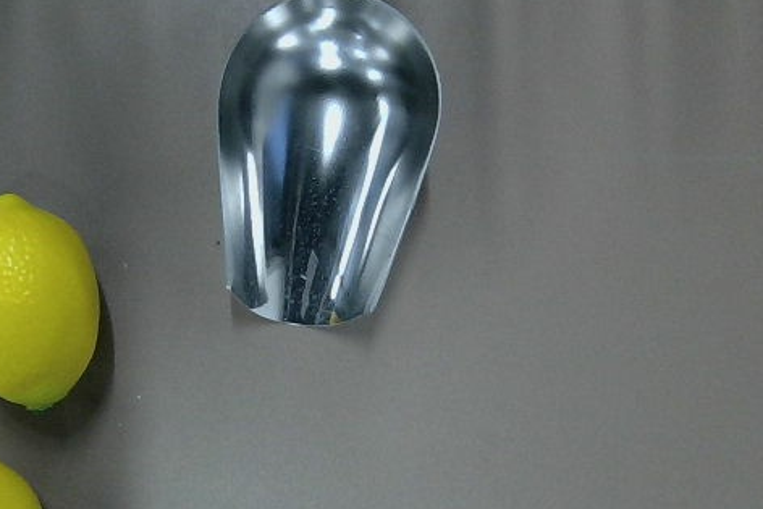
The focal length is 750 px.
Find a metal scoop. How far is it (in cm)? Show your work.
Pixel: (328, 91)
Edges: (219, 121), (437, 121)
Apparent size = 437 − 219 = 218 px
Actual size ≈ 9.7 cm
Depth = focal length × actual size / apparent size = 750 × 9.7 / 218 = 33.4 cm
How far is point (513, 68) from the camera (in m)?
0.368
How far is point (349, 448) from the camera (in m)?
0.370
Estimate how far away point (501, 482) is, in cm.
37.3
